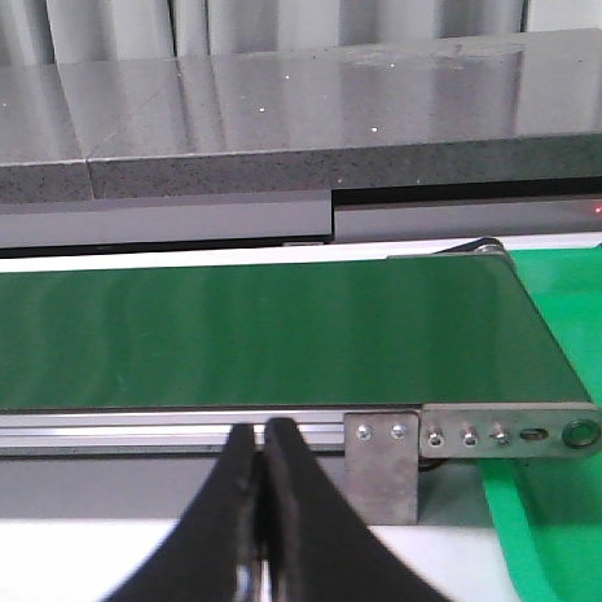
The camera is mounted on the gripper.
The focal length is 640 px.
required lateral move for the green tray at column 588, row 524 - right
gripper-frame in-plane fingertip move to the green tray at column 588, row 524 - 15.2 centimetres right, then 13.6 centimetres down
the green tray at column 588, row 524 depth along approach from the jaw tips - 14.9 centimetres
